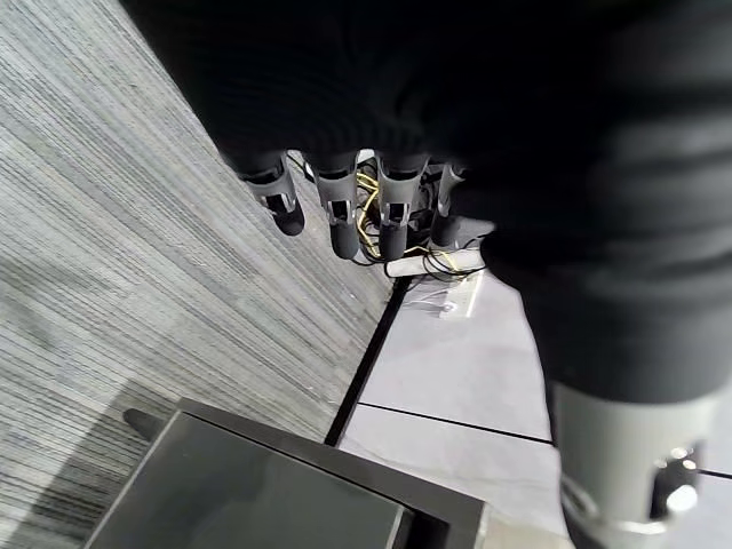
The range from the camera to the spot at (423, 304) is 93.1 centimetres.
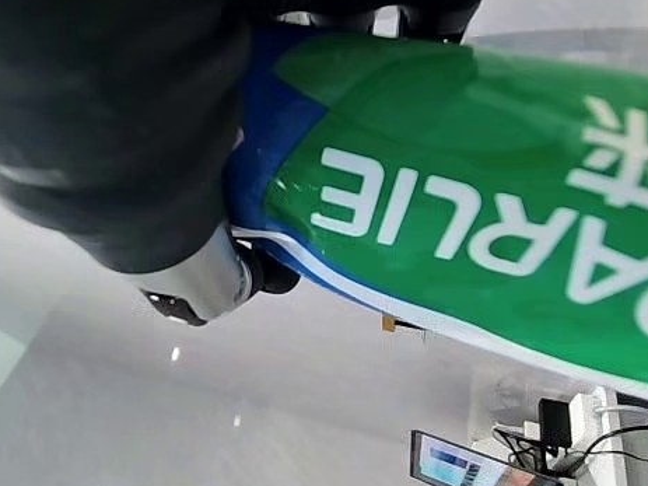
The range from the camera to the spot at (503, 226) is 7.9 centimetres.
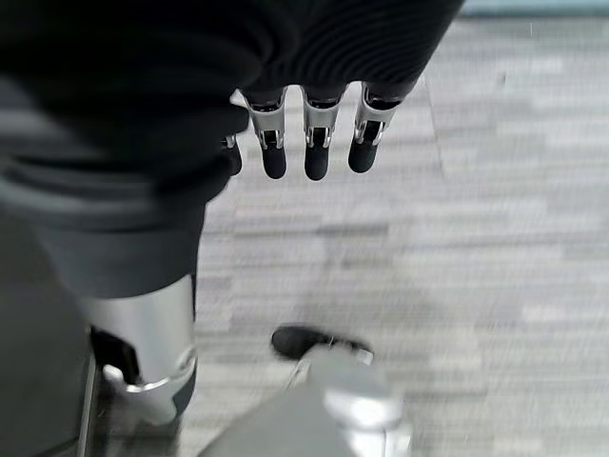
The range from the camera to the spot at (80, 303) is 6.4 centimetres.
